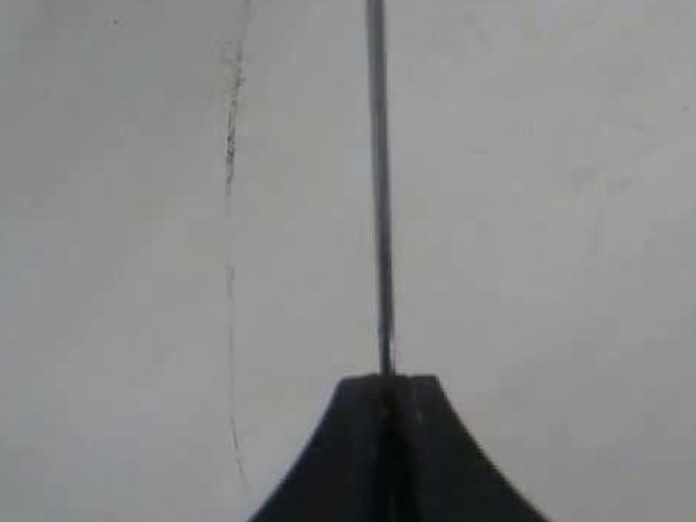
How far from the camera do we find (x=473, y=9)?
0.650 feet

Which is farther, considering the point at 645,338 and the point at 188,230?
the point at 188,230

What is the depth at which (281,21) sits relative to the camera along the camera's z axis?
0.707 feet

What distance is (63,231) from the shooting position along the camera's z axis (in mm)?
270

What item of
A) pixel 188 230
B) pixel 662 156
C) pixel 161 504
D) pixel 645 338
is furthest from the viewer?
pixel 161 504

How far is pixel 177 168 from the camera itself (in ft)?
0.81

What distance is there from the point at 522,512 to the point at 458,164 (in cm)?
15.0

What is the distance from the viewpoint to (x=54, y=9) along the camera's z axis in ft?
0.78

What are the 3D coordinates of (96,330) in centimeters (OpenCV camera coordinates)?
(-9.4, 2.6, 28.4)

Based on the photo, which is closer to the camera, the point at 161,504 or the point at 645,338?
the point at 645,338

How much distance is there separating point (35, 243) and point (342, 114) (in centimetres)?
13.0

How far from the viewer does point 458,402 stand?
0.25 metres

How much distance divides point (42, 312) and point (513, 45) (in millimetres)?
200

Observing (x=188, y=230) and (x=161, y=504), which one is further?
(x=161, y=504)

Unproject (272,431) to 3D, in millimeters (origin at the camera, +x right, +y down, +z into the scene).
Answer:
(-28, 63, 277)

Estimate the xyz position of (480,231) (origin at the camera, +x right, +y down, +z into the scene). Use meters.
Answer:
(0.040, -0.009, 0.222)

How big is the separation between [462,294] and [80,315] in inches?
5.73

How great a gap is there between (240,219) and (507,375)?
10.1 cm

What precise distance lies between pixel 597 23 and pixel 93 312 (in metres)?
0.20

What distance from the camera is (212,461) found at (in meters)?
0.29

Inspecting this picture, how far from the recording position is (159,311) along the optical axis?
0.889 ft

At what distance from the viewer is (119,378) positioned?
0.29 metres

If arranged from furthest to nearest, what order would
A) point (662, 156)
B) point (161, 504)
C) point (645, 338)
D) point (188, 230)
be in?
point (161, 504) → point (188, 230) → point (645, 338) → point (662, 156)
